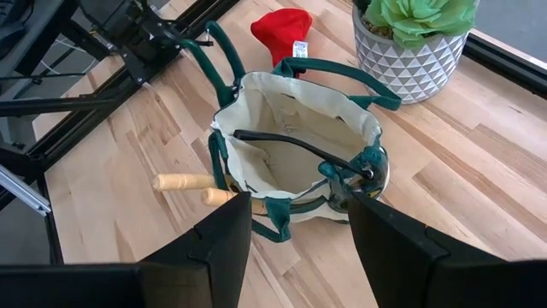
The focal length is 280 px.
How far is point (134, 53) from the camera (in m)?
0.570
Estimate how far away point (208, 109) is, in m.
0.521
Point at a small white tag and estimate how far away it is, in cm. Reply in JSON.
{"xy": [301, 45], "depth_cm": 42.0}
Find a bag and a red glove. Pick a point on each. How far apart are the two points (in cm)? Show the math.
Bag: pixel (289, 167), depth ≈ 42.1 cm
Red glove: pixel (282, 28), depth ≈ 44.6 cm
Difference across the image ≈ 22.3 cm
Depth difference = 44.6 - 42.1 = 2.5 cm
Straight-line distance = sqrt(difference across the image^2 + depth difference^2) = sqrt(22.3^2 + 2.5^2) = 22.4 cm
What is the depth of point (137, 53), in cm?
57.0
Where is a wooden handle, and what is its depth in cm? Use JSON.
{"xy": [215, 197], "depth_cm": 24.1}
